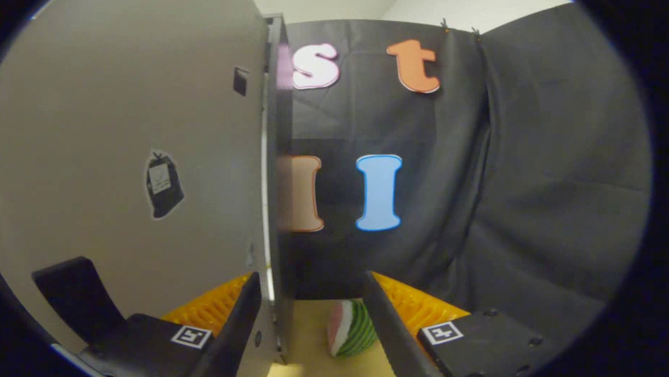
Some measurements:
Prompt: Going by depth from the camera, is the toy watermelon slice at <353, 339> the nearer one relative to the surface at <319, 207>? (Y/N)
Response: Y

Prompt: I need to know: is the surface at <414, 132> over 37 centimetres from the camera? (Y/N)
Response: Y

